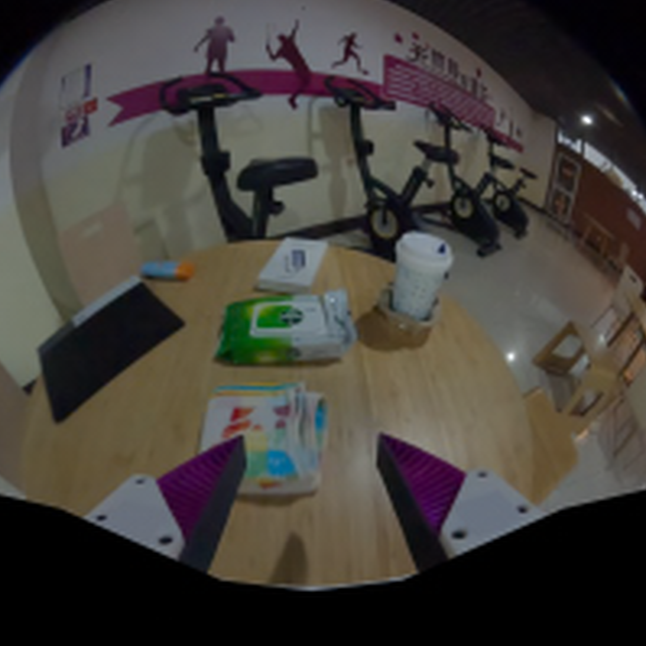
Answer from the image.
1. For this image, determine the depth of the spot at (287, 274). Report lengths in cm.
Roughly 55.1 cm from the viewpoint.
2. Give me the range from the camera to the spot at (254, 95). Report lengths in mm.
Approximately 1036 mm.
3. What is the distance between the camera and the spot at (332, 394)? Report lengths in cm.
The camera is 38.5 cm from the spot at (332, 394).
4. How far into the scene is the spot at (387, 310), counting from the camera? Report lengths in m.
Estimated at 0.463 m.
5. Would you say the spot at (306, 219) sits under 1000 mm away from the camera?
no
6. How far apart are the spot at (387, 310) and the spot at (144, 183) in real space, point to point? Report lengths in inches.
That's roughly 70.6 in.
